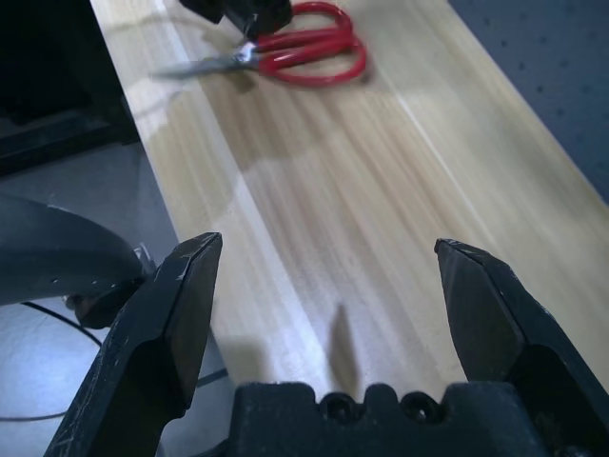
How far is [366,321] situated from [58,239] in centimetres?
27.2

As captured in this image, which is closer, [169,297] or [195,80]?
[169,297]

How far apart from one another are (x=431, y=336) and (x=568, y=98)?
7.86 inches

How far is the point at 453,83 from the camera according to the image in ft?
0.973

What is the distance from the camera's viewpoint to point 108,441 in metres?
0.066

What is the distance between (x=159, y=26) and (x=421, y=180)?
235 millimetres

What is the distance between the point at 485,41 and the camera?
310 mm

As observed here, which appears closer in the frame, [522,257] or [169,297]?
[169,297]

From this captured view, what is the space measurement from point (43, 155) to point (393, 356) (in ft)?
3.015

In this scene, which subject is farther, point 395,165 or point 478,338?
point 395,165

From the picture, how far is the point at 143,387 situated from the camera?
80 millimetres

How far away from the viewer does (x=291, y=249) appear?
0.237 metres

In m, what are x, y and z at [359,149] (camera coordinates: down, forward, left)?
(-0.055, 0.267, -0.043)

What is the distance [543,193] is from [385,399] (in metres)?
0.263

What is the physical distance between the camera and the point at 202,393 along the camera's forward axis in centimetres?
70.0

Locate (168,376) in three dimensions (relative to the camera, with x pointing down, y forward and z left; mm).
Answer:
(34, 87, 30)

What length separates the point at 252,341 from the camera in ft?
0.704

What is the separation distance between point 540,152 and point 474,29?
0.123 meters

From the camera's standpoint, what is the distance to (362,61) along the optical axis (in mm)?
289

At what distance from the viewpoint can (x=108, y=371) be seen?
0.239 feet

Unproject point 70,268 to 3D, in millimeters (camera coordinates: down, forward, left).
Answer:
(36, 340, 206)
